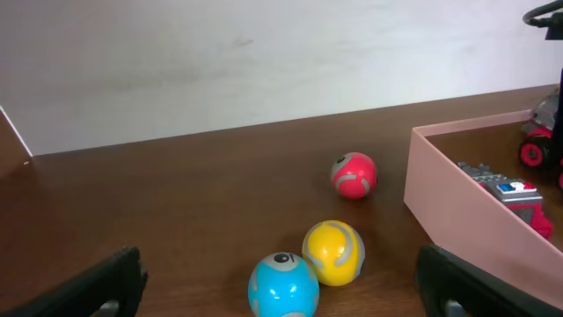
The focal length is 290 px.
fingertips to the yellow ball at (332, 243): 17 cm
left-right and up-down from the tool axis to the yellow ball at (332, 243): 4 cm right; 10 cm down
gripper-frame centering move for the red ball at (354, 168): 9 cm right; 9 cm down
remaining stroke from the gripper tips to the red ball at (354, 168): 24 cm
